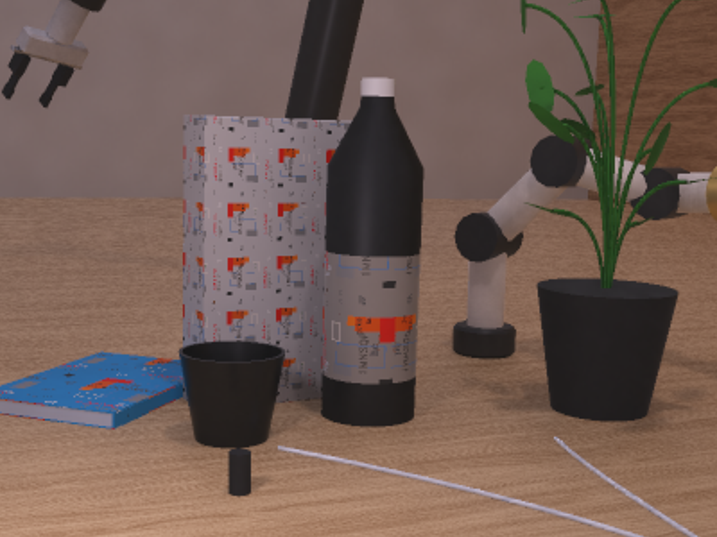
Question: Tell me if the cap @ (x=239, y=473) is nearer to the camera than 560 millimeters. Write 1 for yes and 0 for no.
Answer: 0

Question: From where this photo was taken, how far away is the point at (x=294, y=349)?
Answer: Approximately 1036 millimeters

Question: What's the depth to the book @ (x=90, y=391)?
Answer: Approximately 1002 millimeters

Question: i need the depth for the point at (x=368, y=382)
Answer: Approximately 955 millimeters

Question: Tell me the distance from the viewpoint to the point at (x=495, y=237).
Answer: Approximately 1245 millimeters

Question: How far is the point at (x=42, y=357) from me, looking through this camera?
Answer: Approximately 1210 millimeters

